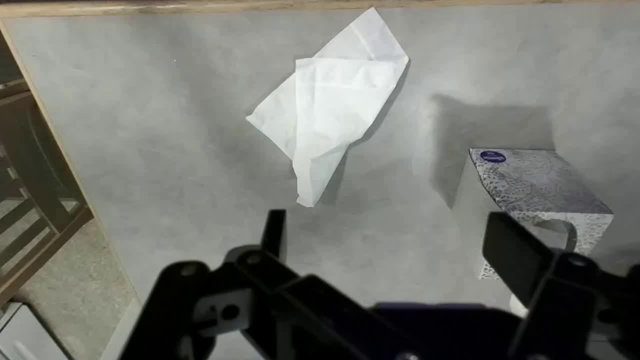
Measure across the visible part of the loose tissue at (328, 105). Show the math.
True span ~ 20.5 cm
Edge pixels: (286, 154), (391, 33)
Span in the image = sqrt((391 - 286)**2 + (154 - 33)**2) = 160 px
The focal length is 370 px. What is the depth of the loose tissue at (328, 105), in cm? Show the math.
Distance from the camera = focal length * true span / span in the image = 370 * 20.5 / 160 = 47.4 cm
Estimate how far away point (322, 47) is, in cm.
43.5
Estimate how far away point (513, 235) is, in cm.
13.6
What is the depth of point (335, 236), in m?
0.613
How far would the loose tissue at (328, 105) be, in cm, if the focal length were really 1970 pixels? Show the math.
Distance from the camera = focal length * true span / span in the image = 1970 * 20.5 / 160 = 252.4 cm
